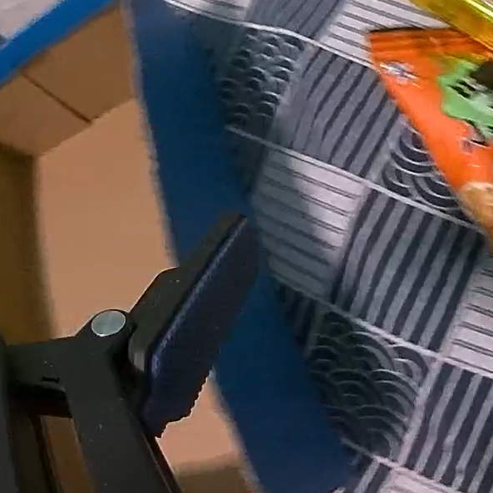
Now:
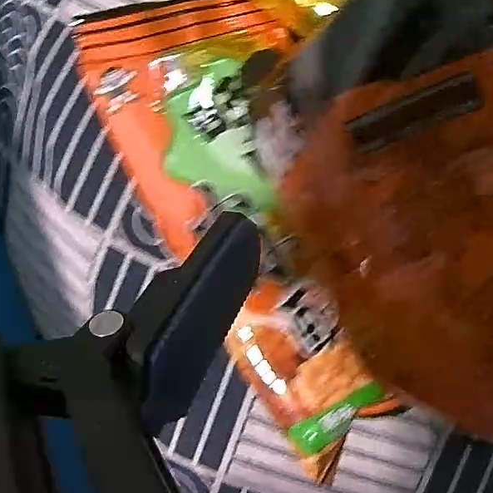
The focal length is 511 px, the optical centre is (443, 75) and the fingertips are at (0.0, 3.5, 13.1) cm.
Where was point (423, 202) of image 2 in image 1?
out of view
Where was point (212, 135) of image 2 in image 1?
[470, 96]
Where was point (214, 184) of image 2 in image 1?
[474, 120]
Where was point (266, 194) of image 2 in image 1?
out of view
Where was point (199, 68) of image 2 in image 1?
[452, 64]
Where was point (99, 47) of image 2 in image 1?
[383, 50]
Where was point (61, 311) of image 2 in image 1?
[312, 245]
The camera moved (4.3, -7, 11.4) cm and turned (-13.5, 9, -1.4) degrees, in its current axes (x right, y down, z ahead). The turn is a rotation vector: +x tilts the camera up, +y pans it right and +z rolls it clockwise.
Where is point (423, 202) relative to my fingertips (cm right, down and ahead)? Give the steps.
Match in image 1: out of view, so can't triangulate
Depth by eye ≈ 10.3 cm
Right of the camera = (x - centre x) * depth / focal length = (423 - 443) * 10.3 / 511 = -0.4 cm
Down from the camera = (y - centre y) * depth / focal length = (202 - 75) * 10.3 / 511 = 2.6 cm
From the fingertips = (right, down, depth) - fingertips = (-0.4, 2.6, 10.3) - (0.0, 3.5, 13.1) = (-0.4, -0.9, -2.8) cm
Is that point where the fingertips would close? maybe
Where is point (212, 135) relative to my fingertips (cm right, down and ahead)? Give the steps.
Match in image 1: (470, 96)
Lens distortion: too large to triangulate
Depth by eye ≈ 14.6 cm
Right of the camera ≈ -7.1 cm
Down from the camera ≈ 1.8 cm
From the fingertips = (right, down, depth) - fingertips = (-7.1, 1.8, 14.6) - (0.0, 3.5, 13.1) = (-7.1, -1.7, 1.5) cm
Is that point where the fingertips would close? no
